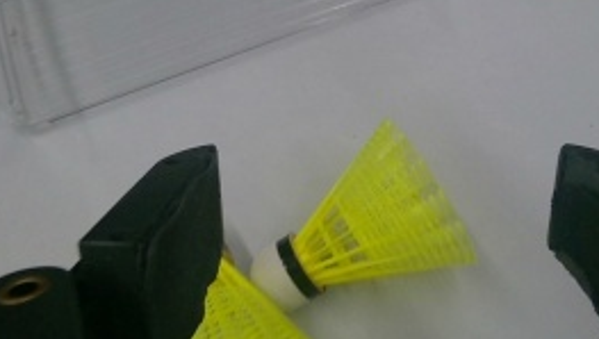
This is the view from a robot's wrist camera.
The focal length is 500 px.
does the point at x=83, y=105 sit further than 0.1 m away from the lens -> Yep
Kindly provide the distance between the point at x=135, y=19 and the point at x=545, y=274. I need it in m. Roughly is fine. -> 0.25
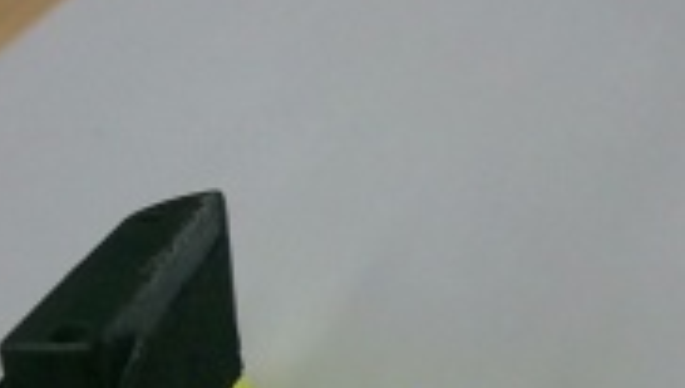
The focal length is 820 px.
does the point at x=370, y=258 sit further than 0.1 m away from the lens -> Yep
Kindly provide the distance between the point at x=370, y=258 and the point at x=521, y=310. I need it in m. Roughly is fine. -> 0.05
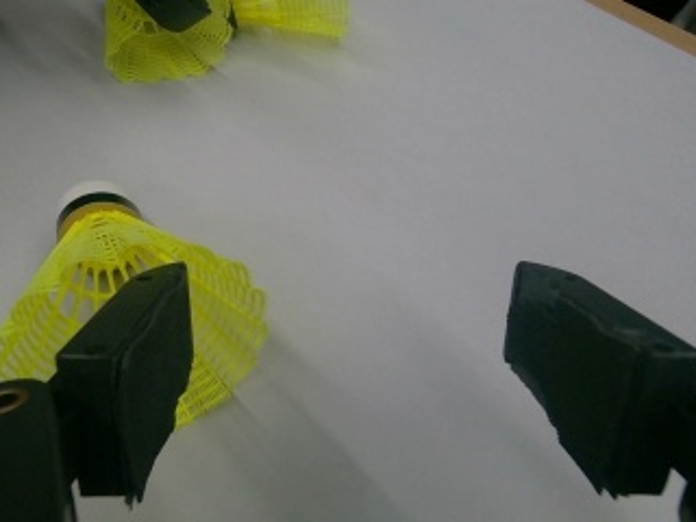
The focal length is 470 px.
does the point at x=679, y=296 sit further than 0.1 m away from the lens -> Yep
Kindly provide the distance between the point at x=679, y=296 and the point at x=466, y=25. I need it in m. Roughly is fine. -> 0.21
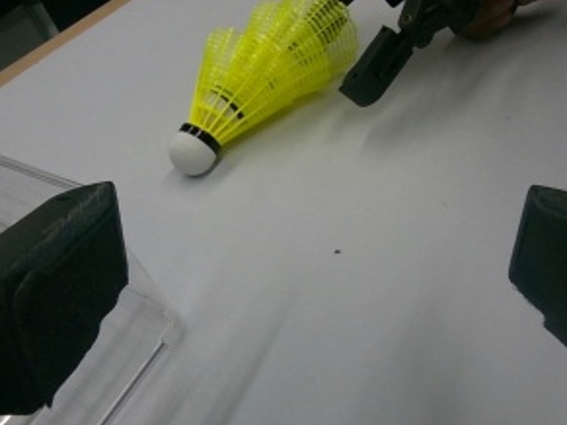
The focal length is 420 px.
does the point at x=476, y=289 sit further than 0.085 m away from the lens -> Yep
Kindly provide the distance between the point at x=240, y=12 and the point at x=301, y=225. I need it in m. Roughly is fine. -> 0.30
